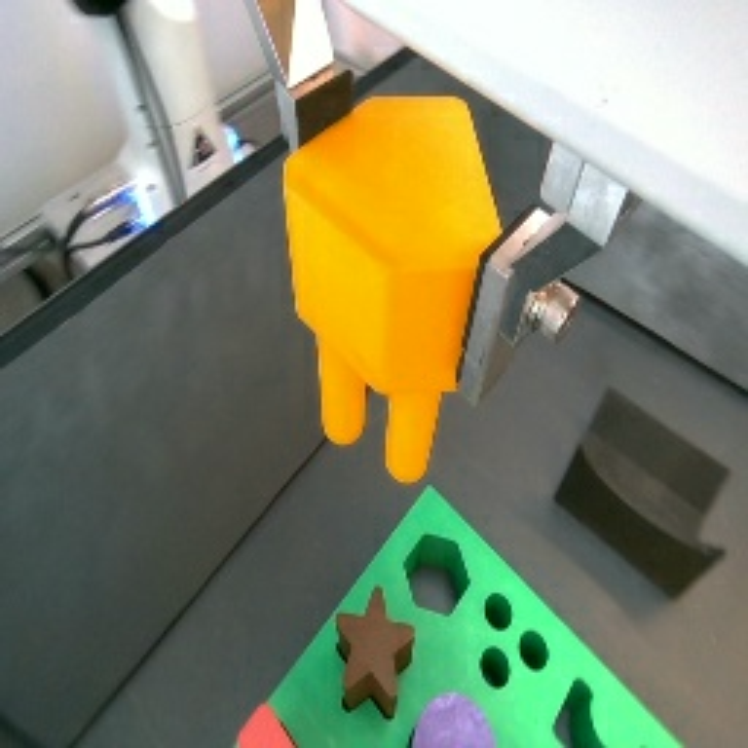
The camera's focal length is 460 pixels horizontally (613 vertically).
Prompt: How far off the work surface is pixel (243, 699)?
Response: 0.0 cm.

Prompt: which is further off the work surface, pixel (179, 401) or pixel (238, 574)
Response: Pixel (179, 401).

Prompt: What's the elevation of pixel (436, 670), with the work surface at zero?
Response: 5.1 cm.

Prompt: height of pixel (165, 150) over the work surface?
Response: 13.5 cm.

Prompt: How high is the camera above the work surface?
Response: 41.7 cm.

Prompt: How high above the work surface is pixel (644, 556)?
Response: 1.9 cm.

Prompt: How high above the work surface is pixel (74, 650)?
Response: 3.9 cm.

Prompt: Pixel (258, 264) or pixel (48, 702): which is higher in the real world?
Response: Pixel (258, 264).

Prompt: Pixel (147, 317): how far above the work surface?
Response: 13.9 cm.

